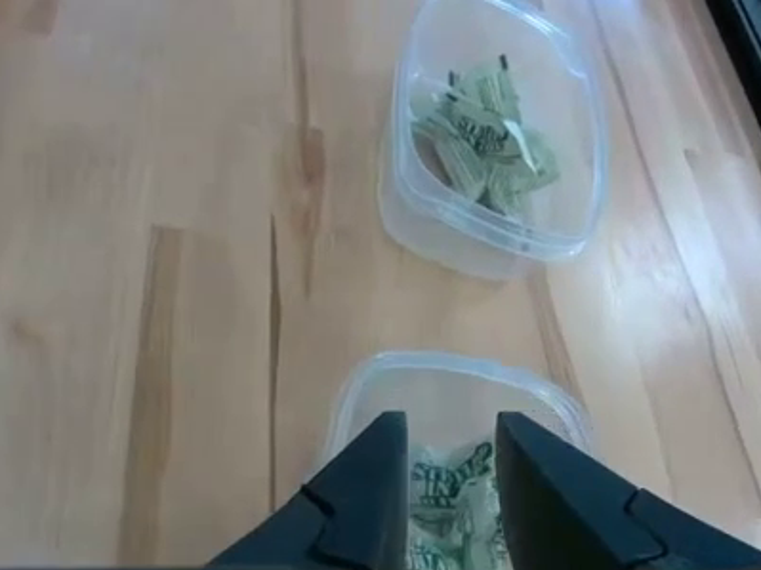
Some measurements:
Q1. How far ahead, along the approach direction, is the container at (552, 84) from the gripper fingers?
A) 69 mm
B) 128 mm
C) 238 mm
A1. C) 238 mm

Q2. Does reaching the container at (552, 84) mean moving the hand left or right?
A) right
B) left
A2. A) right

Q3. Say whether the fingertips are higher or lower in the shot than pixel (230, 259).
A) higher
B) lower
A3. B) lower

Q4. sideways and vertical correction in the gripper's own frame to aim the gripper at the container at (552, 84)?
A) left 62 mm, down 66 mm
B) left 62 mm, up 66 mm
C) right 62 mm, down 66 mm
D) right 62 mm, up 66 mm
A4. D) right 62 mm, up 66 mm

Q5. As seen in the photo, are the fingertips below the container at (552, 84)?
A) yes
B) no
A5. A) yes

